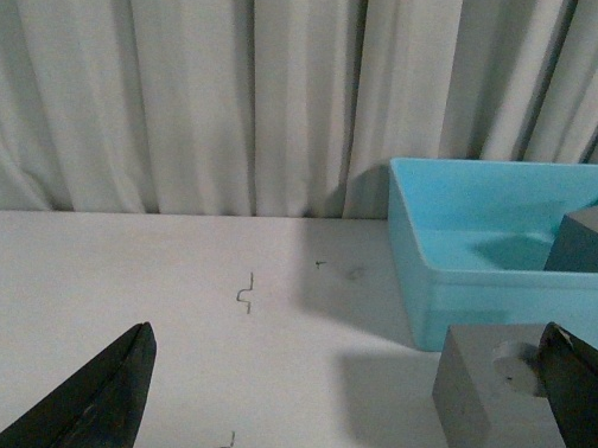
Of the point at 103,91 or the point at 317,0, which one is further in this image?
the point at 103,91

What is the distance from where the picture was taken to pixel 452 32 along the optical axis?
0.511 metres

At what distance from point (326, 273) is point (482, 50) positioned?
0.309 meters

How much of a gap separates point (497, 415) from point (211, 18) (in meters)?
0.455

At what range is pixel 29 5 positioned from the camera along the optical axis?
493mm

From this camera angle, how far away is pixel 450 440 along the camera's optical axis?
0.358m

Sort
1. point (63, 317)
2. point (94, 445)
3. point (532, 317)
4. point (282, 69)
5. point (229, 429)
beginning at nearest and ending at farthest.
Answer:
point (94, 445), point (229, 429), point (532, 317), point (63, 317), point (282, 69)

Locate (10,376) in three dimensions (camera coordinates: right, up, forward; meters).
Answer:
(-0.256, -0.135, 0.411)

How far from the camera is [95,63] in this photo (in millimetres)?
530

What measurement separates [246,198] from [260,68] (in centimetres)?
18.3

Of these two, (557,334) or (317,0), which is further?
(317,0)

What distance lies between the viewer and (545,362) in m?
0.098

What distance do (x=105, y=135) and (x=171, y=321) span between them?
0.254m

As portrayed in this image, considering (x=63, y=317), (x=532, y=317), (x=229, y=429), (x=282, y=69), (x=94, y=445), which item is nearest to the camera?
(x=94, y=445)

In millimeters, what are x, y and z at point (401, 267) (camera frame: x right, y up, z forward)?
(109, -46, 506)

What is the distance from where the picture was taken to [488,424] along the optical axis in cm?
29.0

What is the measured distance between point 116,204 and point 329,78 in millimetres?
331

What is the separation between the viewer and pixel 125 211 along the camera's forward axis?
648mm

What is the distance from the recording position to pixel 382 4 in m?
0.489

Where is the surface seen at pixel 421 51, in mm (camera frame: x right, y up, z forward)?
(134, 188, 518)

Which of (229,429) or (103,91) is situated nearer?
(229,429)

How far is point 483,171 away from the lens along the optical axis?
0.590 metres

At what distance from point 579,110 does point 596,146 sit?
0.073 metres
